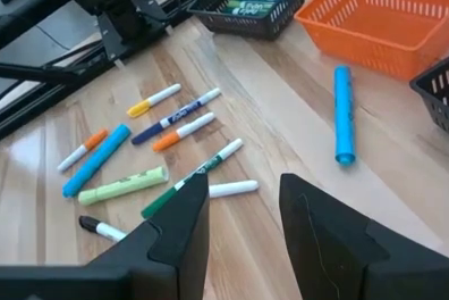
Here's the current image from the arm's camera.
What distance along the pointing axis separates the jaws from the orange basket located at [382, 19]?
About 359 millimeters along the axis.
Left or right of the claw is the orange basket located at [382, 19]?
Right, no doubt.
